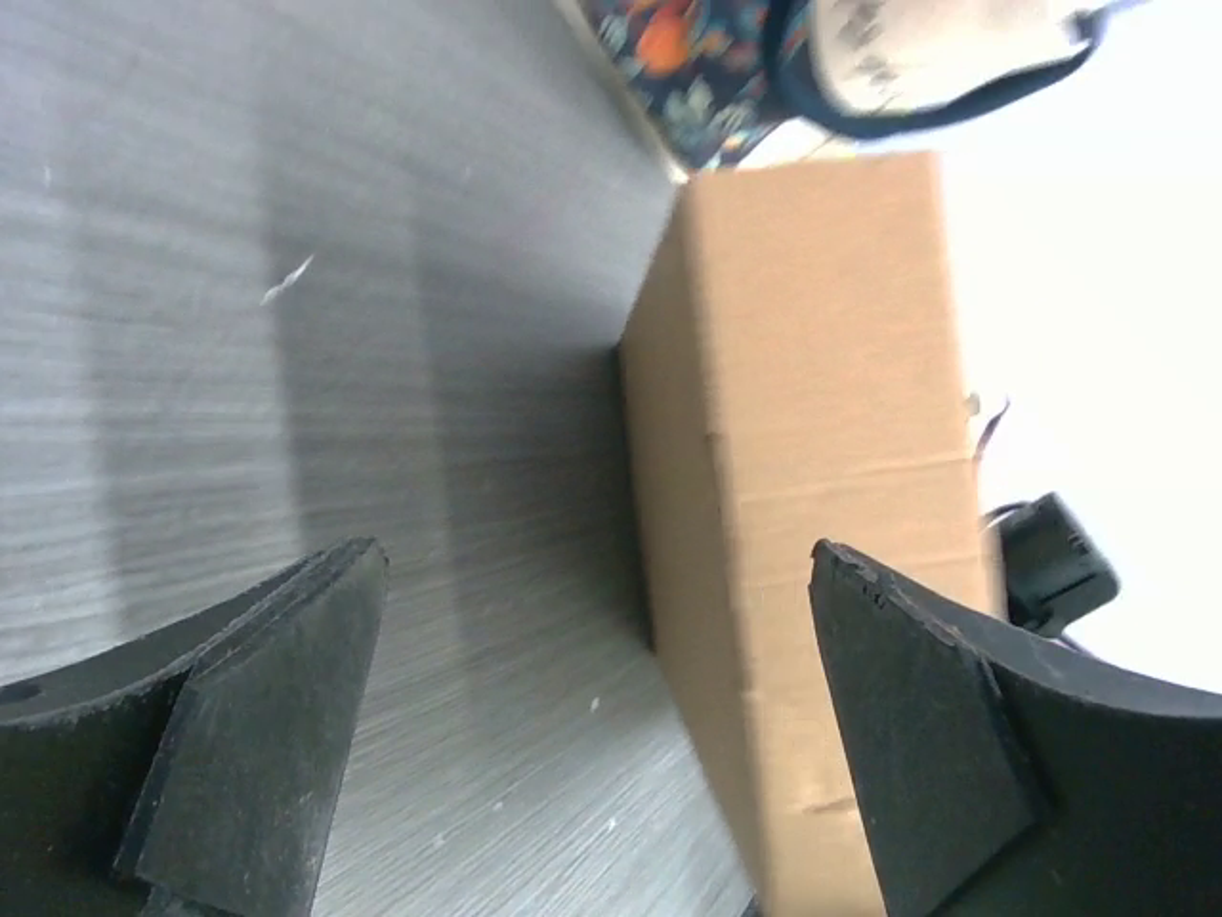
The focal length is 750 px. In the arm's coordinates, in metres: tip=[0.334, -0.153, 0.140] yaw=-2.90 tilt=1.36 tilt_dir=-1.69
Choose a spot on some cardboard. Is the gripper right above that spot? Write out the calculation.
Cardboard: at (791, 348)
Going straight down, the gripper lands at: (228, 590)
Gap right in the image ≈ 0.034 m
Gap up in the image ≈ 0.050 m
Image right, in the arm's axes = (cos(yaw), sin(yaw)) = (cos(-2.90), sin(-2.90)) = (-0.971, -0.239)
Image up, in the arm's axes = (-sin(yaw), cos(yaw)) = (0.239, -0.971)
Move = gap right · image right + gap up · image up = 0.034 · (-0.971, -0.239) + 0.050 · (0.239, -0.971) = (-0.021, -0.057) m
New position = tip + move = (0.334, -0.153) + (-0.021, -0.057) = (0.313, -0.210) m
Length of the move = √((-0.021)² + (-0.057)²) = 0.061 m
Lined up (within 0.02 m)? 0.061 ≥ 0.02, so no
